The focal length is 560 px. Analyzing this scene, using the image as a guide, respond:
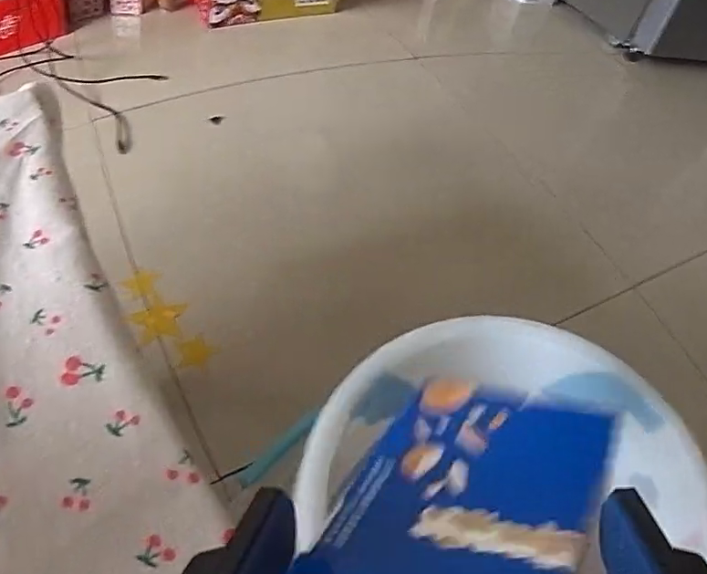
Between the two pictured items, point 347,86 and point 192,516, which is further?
point 347,86

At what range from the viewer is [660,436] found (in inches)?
9.10

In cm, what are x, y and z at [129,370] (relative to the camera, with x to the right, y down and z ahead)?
(-8.6, 2.9, 20.0)

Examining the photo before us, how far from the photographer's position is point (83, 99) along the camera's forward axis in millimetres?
804

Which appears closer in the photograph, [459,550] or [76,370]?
[459,550]

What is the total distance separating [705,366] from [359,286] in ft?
1.58

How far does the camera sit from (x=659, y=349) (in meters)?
0.66

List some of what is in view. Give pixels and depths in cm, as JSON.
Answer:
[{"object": "blue biscuit box", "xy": [459, 568], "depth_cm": 10.1}, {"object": "tiled floor", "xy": [470, 194], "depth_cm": 77.8}, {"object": "white bin", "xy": [698, 477], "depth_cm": 21.0}]

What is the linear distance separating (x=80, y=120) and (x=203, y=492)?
77.7 cm

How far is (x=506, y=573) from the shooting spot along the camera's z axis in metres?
0.10

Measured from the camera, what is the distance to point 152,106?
2.651 feet

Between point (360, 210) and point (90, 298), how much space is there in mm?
529

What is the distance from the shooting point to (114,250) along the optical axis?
24.76 inches

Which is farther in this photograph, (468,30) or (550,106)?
(468,30)

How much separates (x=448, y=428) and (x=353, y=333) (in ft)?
1.56

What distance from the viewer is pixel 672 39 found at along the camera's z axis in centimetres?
118.6

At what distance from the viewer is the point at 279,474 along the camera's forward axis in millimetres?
497

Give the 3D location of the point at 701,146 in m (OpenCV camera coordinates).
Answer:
(0.750, -0.338, 1.049)
